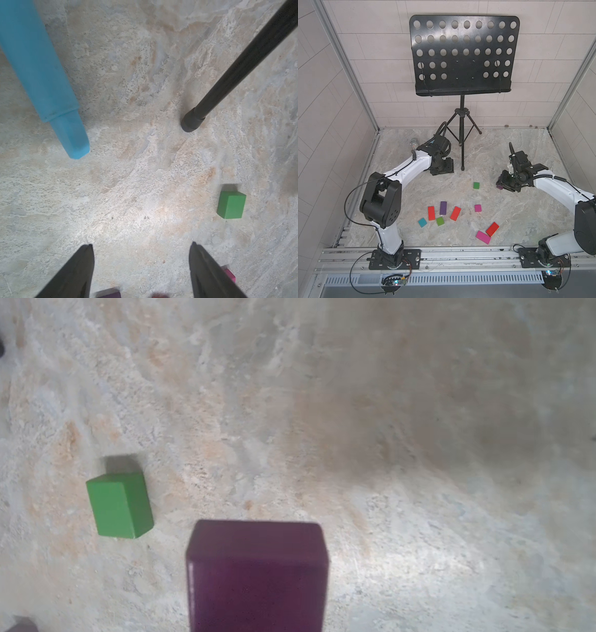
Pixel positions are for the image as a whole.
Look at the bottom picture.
**Hey, how wide's the green square at pixel (117, 506)?**
3.4 cm

**Tell me how far into the scene the table at pixel (523, 398) sits, measured from the camera.**
11.3 cm

**Between the purple block at pixel (256, 585) and the green square at pixel (117, 506), how far is it?**
13.9 cm

**please estimate depth for the purple block at pixel (256, 585)**
7.5 cm

